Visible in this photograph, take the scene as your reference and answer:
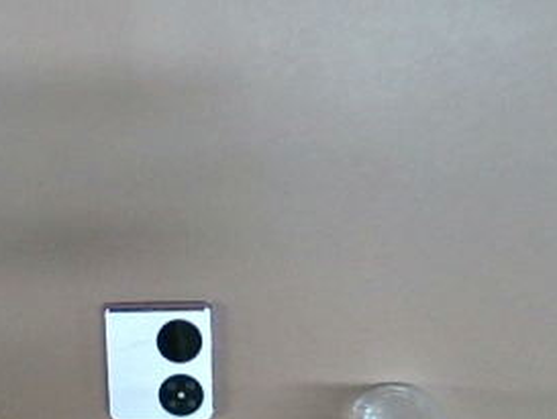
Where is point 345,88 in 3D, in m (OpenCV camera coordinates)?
(0.044, -0.080, 0.533)

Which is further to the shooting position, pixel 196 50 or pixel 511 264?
pixel 511 264

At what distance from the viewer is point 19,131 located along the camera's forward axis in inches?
20.74

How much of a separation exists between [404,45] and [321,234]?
0.137 metres

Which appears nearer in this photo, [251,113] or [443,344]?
[251,113]

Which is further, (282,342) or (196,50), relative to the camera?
(282,342)

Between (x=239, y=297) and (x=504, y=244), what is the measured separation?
18.5cm

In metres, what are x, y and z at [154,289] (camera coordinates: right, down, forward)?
(-0.088, 0.056, 0.553)

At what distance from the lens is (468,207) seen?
1.810 feet

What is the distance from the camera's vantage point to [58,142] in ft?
1.737

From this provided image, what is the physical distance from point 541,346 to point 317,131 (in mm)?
218

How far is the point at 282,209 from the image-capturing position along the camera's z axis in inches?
21.51

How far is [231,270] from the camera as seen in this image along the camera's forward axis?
55.3cm

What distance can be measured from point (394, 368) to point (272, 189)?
15.5 centimetres

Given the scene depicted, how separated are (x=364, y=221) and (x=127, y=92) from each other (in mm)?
183

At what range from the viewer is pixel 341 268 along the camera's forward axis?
0.556 m

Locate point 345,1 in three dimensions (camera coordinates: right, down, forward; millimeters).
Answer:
(43, -136, 522)

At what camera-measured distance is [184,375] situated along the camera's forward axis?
0.555 meters

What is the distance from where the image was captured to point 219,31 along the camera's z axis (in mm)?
521

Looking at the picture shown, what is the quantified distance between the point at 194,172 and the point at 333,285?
124mm

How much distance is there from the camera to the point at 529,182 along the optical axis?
550 millimetres
